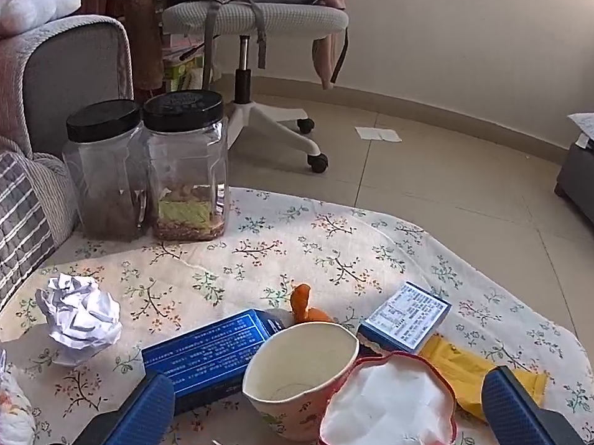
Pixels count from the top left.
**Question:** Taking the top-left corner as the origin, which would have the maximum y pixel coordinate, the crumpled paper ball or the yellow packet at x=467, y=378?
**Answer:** The yellow packet.

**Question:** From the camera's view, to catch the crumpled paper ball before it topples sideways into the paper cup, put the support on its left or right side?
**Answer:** Right.

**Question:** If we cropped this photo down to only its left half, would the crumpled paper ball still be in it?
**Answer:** Yes.

